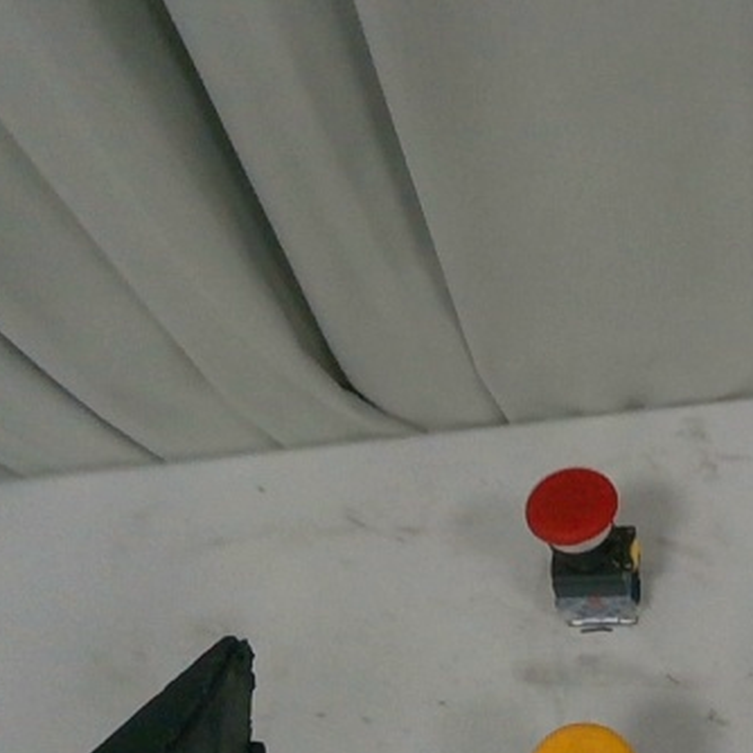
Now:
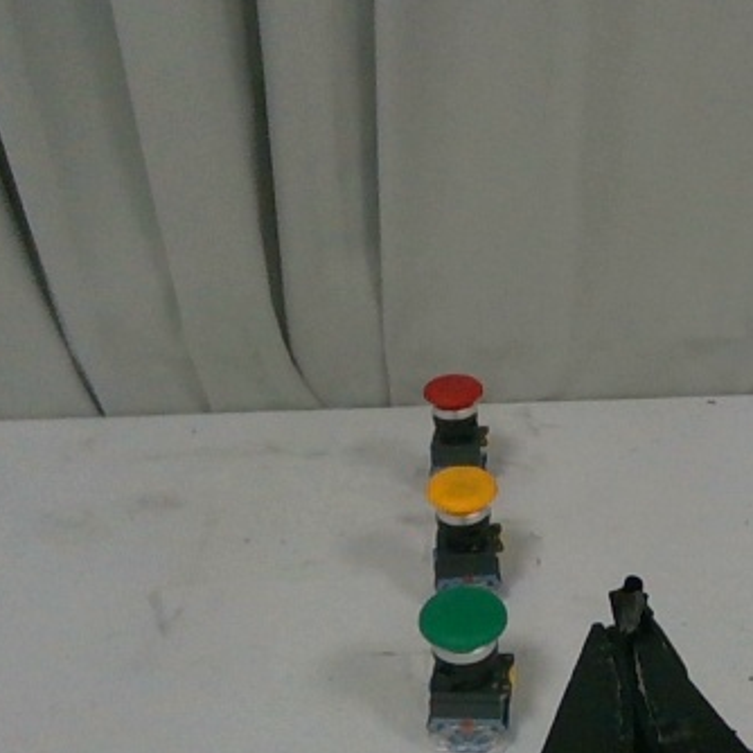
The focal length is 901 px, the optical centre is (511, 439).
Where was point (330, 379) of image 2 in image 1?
[417, 407]
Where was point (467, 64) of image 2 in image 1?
out of view
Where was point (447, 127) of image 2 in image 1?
[502, 70]
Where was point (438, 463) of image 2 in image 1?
[566, 589]
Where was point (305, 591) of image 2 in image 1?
out of view
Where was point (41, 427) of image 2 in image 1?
[94, 485]
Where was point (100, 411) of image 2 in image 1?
[155, 458]
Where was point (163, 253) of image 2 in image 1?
[145, 299]
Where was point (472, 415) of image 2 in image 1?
[606, 535]
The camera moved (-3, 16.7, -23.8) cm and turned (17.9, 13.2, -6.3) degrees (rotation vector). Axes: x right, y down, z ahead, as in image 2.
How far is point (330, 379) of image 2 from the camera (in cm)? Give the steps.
Match in image 1: (417, 407)
Lens distortion: small
Corrected for the turn = (417, 407) rotated by (-17.9, -13.2, 6.3) degrees = (177, 678)
Shift in y = 678 - 379 = 299 px
Pixels from centre = 678 - 439 = 239 px
Depth = (focal length * move down - pixels from centre * move ahead) / shift = (901 * 16.7 - 239 * (-23.8)) / 299 = (15046.7 - (-5688.2)) / 299 = 20734.9 / 299 = 69.3 cm
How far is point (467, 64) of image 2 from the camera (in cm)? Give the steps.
Match in image 1: out of view, so can't triangulate
Depth ≈ 55.2 cm
